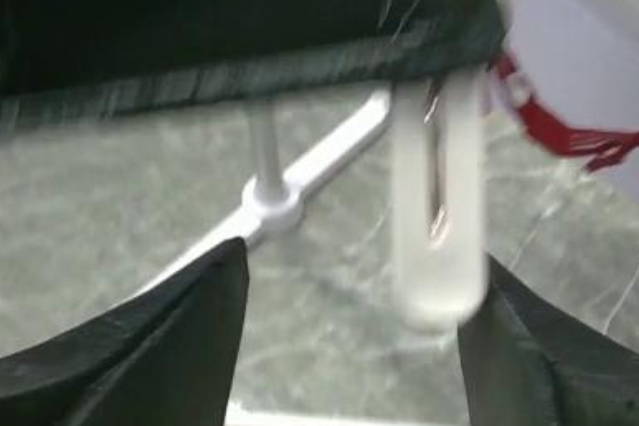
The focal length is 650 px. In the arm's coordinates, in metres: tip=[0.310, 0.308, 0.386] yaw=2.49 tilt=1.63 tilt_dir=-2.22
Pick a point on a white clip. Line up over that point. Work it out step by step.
White clip: at (436, 121)
Where the gripper would land: (347, 255)
Gap right in the picture ≈ 0.014 m
Gap up in the picture ≈ -0.015 m (as if seen from straight overhead; perspective puts the point's pixel above the landing spot)
Picture right, in the arm's axes = (cos(yaw), sin(yaw)) = (cos(2.49), sin(2.49)) = (-0.795, 0.606)
Picture up, in the arm's axes = (-sin(yaw), cos(yaw)) = (-0.606, -0.795)
Move = gap right × picture right + gap up × picture up = 0.014 × (-0.795, 0.606) + (-0.015) × (-0.606, -0.795) = (-0.002, 0.020) m
New position = tip + move = (0.310, 0.308) + (-0.002, 0.020) = (0.308, 0.328) m
Length of the move = √((-0.002)² + 0.020²) = 0.02010 m
Lined up to begin with (within 0.02 m)? 0.02010 ≥ 0.02, so no
